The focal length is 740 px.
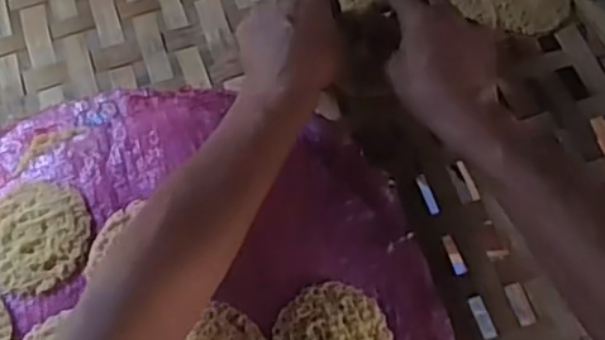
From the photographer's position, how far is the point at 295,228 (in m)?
0.507

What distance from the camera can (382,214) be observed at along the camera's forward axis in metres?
0.538

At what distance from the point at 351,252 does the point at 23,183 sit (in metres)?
0.234

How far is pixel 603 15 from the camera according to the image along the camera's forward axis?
0.608 m

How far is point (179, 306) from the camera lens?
409mm

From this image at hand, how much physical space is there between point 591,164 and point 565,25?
12.6 centimetres

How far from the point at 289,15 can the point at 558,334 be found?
29.2cm

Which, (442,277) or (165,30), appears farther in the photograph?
(165,30)

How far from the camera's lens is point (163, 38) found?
2.044ft

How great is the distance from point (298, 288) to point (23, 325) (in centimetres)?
17.7

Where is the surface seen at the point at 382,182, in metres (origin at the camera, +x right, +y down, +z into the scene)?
(0.059, 0.008, 0.553)

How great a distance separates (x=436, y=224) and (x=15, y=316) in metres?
0.298

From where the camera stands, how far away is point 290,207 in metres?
0.514

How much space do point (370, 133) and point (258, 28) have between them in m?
0.127

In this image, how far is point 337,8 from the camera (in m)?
0.604

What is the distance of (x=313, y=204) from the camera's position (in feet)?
1.704

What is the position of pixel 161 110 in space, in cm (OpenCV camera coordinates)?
(-10.4, -4.4, 54.1)

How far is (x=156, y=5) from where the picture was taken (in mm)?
635

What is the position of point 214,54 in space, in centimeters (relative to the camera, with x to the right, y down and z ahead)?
(-7.5, -9.8, 61.7)
